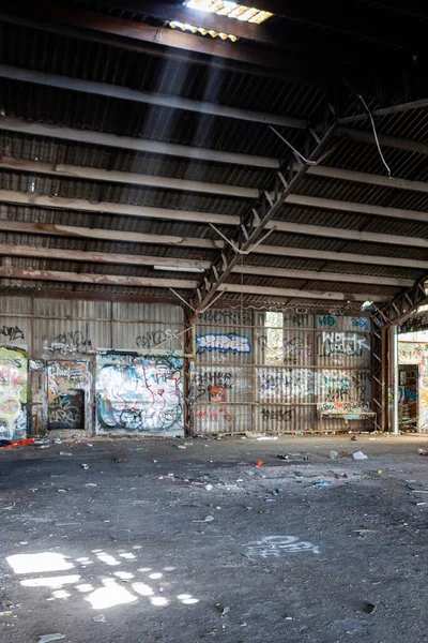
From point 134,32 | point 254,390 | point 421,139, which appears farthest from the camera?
point 254,390

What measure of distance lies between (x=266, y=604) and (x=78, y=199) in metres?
11.4

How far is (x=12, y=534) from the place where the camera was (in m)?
6.50

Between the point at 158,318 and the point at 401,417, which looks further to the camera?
the point at 401,417

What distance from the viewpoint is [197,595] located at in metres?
4.71

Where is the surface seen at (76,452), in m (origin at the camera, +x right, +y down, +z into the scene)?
(-3.60, 3.43, 14.61)

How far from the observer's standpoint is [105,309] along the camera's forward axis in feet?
61.3

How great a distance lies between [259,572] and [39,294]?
14.4 meters

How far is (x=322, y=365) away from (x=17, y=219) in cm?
1199

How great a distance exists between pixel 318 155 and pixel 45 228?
24.2ft

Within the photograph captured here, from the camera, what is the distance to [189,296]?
1933 cm

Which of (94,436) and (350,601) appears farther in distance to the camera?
(94,436)

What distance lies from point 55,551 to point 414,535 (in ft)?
13.7

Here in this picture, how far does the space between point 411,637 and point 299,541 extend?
96.5 inches

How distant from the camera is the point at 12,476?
10734 mm

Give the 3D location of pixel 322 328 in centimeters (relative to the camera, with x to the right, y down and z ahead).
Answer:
(411, 26, 2116)

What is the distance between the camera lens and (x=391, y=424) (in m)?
21.5

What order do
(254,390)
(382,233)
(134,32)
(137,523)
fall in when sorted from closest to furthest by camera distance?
(137,523) → (134,32) → (382,233) → (254,390)

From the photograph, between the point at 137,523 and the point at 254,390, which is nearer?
the point at 137,523

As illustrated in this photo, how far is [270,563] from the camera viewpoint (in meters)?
5.59

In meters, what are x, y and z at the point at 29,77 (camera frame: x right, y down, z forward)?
(-3.27, -4.31, 9.88)

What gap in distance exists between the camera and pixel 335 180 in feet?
46.1

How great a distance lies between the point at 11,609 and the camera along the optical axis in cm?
436
